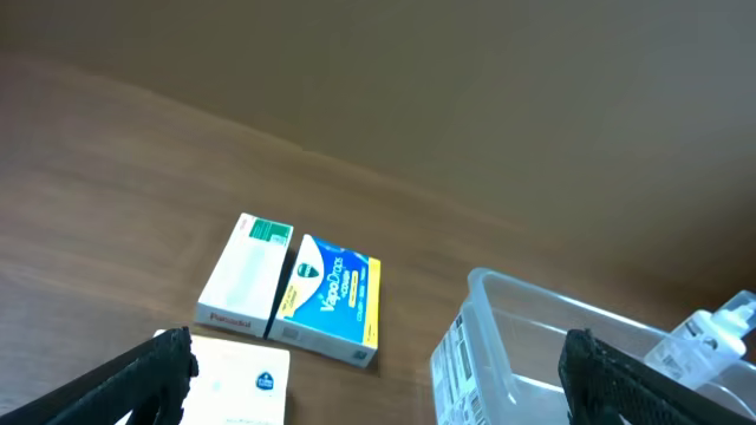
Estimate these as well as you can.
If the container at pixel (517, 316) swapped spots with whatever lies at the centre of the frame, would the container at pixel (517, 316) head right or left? left
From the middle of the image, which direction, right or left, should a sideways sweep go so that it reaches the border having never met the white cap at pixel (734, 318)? left
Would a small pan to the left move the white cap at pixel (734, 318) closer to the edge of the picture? yes
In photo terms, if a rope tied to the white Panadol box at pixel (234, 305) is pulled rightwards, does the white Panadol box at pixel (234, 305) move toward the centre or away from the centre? toward the centre
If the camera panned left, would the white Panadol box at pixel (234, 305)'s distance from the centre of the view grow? no
